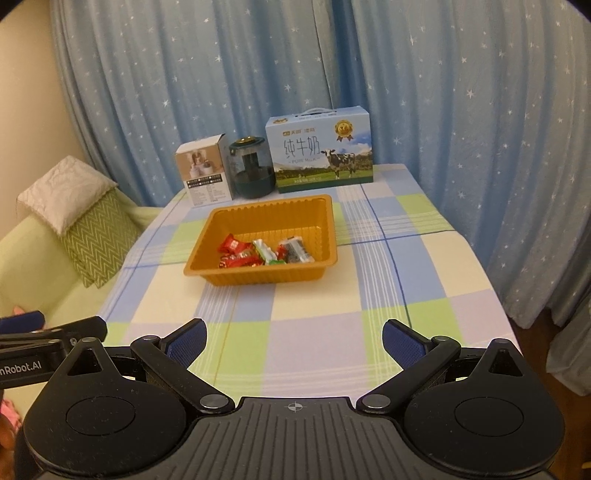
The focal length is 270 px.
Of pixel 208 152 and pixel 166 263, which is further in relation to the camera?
pixel 208 152

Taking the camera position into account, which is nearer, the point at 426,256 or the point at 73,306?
the point at 426,256

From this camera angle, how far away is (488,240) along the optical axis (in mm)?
987

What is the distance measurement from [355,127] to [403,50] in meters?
0.343

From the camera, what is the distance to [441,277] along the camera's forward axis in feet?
1.467

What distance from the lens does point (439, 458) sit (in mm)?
36

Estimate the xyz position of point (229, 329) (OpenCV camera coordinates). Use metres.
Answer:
(-0.110, 0.125, 0.445)

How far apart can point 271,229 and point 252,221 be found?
0.151 feet

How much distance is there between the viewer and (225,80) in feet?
2.863

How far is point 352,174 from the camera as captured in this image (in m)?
0.750

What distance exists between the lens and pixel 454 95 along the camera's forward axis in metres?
0.664

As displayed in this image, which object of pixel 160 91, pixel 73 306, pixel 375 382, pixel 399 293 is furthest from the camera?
pixel 73 306

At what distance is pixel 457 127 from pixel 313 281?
727mm

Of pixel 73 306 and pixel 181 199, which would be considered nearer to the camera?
pixel 181 199

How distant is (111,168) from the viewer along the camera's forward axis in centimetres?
134.7

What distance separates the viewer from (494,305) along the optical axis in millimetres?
372

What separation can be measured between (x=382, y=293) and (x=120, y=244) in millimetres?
1308

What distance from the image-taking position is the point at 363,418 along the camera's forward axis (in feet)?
0.168

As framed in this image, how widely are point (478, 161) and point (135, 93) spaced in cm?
152.9

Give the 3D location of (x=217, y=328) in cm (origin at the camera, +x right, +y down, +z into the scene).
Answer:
(-13.3, 12.4, 45.1)

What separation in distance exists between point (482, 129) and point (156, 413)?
1.013 m

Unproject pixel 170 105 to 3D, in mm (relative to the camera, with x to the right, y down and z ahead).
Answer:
(-547, -660, 993)

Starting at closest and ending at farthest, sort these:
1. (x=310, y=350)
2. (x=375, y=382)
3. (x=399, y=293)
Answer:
(x=375, y=382) → (x=310, y=350) → (x=399, y=293)
